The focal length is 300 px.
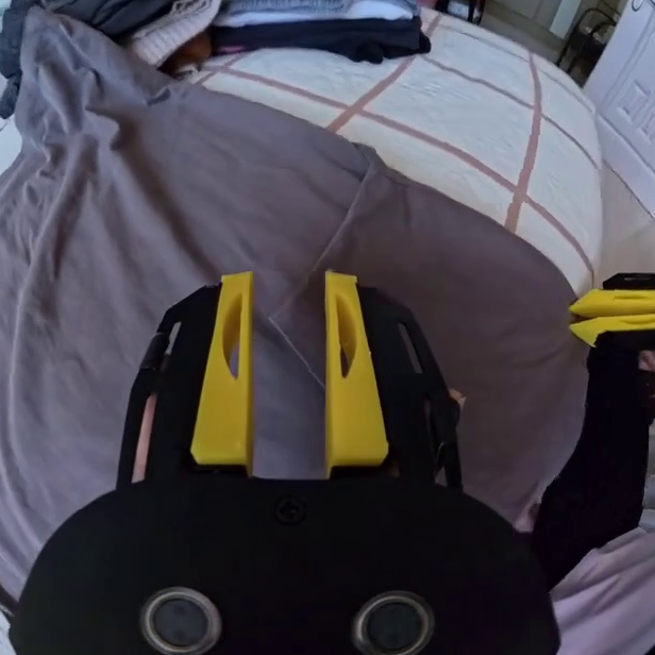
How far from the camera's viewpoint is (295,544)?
47mm

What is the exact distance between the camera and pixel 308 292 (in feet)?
0.688

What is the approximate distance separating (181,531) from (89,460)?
21.3 cm

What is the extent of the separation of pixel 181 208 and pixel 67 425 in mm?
218

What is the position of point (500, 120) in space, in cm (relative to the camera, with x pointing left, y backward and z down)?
(-23.9, -29.6, -25.2)

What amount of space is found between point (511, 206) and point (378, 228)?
15.7 cm

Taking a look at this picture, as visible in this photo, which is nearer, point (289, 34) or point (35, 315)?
point (35, 315)

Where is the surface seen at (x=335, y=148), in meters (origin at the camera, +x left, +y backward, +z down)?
(-0.012, -0.248, -0.166)

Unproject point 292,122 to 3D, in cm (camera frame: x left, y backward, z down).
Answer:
(2.9, -25.0, -20.2)

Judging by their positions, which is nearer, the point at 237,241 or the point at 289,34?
the point at 237,241

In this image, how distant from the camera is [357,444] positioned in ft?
0.231

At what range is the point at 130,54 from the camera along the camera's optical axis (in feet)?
0.682

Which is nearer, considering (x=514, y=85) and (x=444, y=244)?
(x=444, y=244)

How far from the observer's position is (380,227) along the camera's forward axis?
22.9cm

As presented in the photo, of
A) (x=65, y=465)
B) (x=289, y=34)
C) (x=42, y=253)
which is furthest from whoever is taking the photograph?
(x=289, y=34)

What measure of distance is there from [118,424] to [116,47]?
422mm

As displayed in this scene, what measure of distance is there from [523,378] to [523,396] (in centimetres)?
1.4

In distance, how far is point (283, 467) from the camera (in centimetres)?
19.0

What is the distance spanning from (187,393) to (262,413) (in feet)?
0.424

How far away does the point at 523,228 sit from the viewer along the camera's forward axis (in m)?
0.252

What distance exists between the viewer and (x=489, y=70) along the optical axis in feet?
1.067

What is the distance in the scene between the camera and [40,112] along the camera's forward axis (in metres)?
0.210

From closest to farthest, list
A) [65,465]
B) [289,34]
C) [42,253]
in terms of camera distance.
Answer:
[65,465] < [42,253] < [289,34]
